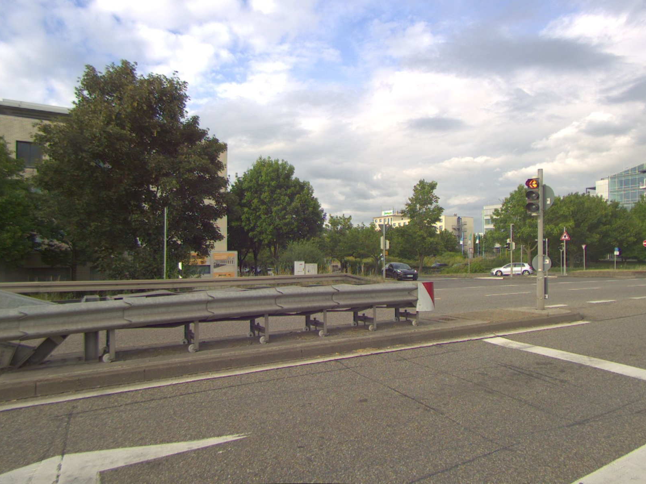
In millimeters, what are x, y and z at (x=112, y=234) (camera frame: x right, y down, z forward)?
(-8640, -284, 15938)

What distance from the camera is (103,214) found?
15.4m

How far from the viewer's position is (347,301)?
6.32 meters

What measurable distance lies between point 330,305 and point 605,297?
37.5 ft

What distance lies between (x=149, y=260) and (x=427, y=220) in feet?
156

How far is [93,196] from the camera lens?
50.4 feet

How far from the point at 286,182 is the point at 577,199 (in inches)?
1585

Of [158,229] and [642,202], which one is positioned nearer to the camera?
[158,229]

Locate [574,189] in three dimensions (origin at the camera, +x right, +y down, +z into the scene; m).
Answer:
(40.22, -8.02, 65.33)

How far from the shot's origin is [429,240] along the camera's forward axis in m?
54.4

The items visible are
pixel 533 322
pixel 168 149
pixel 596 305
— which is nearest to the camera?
pixel 533 322

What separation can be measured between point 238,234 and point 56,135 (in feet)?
118

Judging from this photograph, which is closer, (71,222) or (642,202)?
(71,222)

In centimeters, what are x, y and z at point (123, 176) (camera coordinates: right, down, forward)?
(-770, -240, 1502)

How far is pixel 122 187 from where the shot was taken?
15.9 metres

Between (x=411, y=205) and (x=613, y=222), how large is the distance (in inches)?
989

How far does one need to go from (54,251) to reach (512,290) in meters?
28.3

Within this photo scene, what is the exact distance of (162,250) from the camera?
14.3 m

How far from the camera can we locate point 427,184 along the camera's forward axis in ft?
188

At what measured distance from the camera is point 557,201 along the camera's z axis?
50301 mm

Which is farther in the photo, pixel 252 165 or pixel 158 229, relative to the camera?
pixel 252 165

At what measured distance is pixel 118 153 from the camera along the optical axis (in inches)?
577

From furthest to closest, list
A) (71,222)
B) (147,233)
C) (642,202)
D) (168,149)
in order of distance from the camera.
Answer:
1. (642,202)
2. (168,149)
3. (147,233)
4. (71,222)
